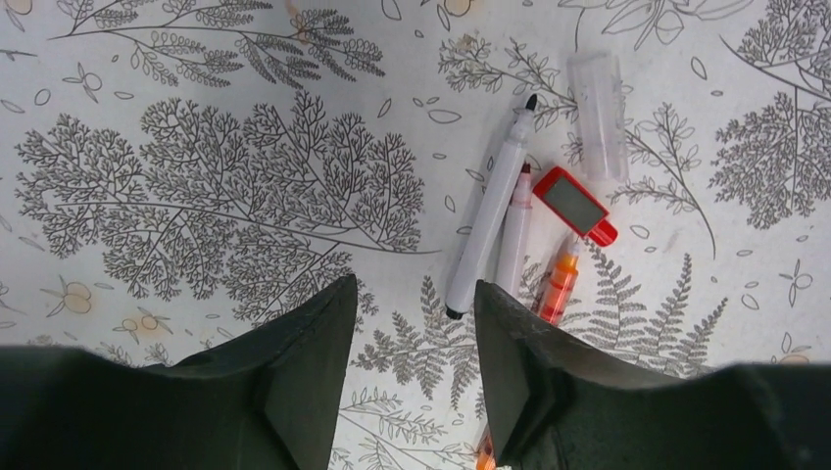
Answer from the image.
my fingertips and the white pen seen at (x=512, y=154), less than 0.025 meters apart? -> no
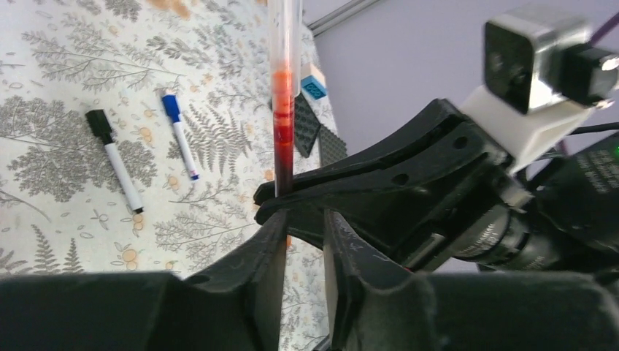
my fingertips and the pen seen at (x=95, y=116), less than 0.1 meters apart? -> no
